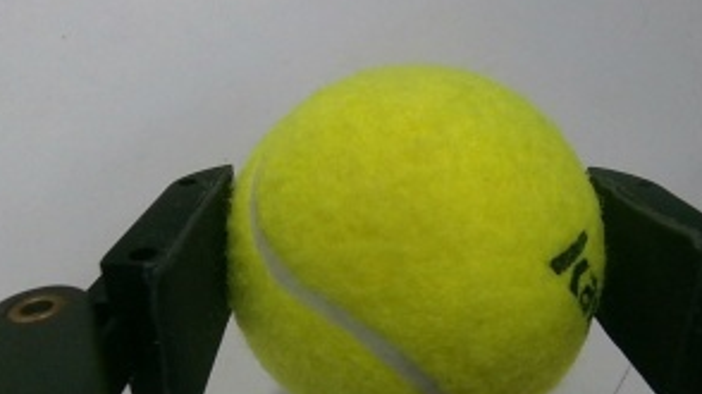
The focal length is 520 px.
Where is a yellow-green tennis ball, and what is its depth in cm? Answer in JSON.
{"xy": [414, 230], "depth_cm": 6.0}
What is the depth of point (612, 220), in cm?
9.3
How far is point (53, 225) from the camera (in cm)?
17.2
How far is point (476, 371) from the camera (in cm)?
6.3
